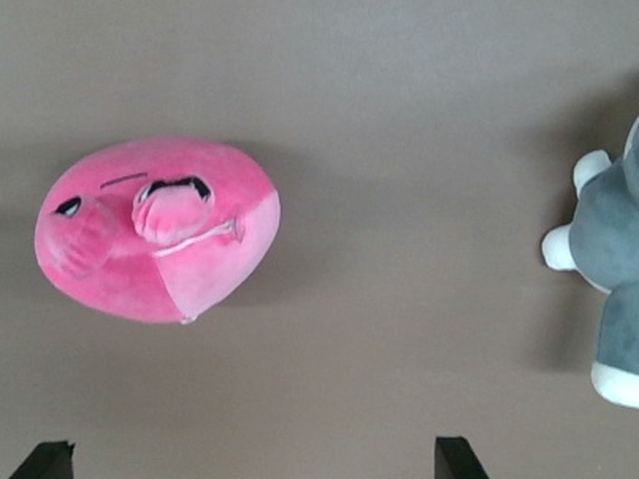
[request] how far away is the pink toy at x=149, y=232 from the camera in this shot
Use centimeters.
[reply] 37.1
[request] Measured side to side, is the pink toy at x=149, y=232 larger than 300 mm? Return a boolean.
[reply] false
